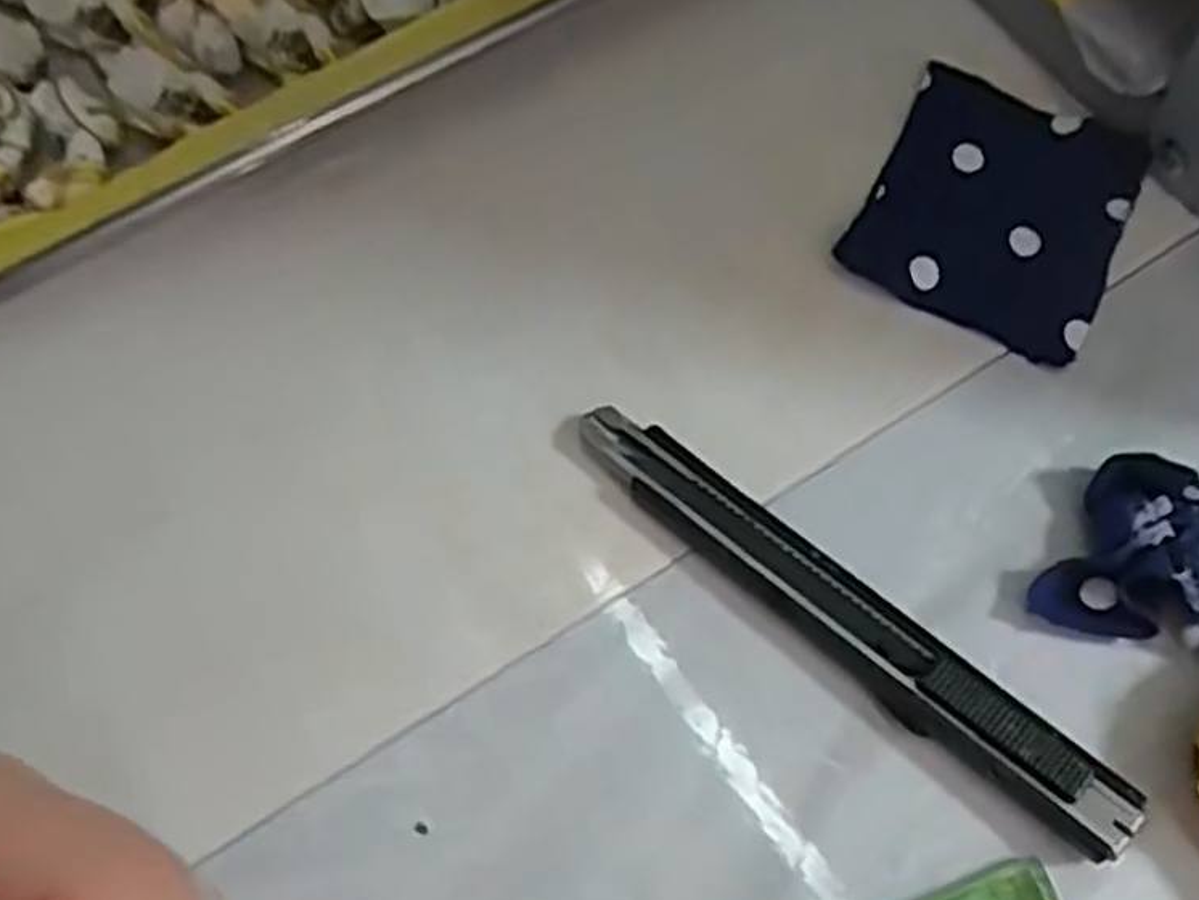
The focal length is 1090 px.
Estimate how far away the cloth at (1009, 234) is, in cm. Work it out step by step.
Edges: (879, 173), (1108, 280)
Real size across the line of sight ≈ 5.9 cm
Size in pixels = sqrt((1108 - 879)^2 + (280 - 173)^2) = 253 px
Depth = focal length * real size / size in pixels = 1090 * 5.9 / 253 = 25.4 cm
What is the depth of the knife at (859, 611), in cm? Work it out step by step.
Edges: (577, 424), (1131, 841)
Real size across the line of sight ≈ 13.9 cm
Size in pixels = sqrt((1131 - 577)^2 + (841 - 424)^2) = 693 px
Depth = focal length * real size / size in pixels = 1090 * 13.9 / 693 = 21.9 cm
